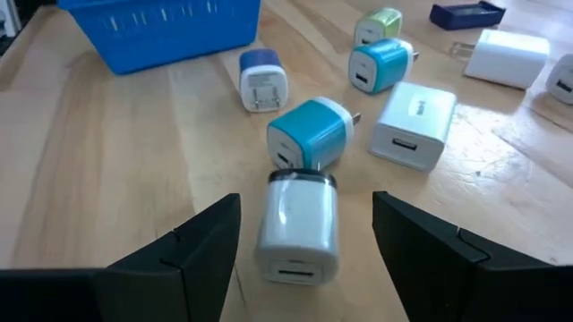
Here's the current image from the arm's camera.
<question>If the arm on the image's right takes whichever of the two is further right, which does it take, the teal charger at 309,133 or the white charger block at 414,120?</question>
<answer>The white charger block.</answer>
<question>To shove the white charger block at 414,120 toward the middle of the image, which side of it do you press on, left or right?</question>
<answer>Right.</answer>
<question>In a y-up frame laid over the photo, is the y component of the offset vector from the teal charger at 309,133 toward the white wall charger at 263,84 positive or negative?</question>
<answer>Positive.</answer>
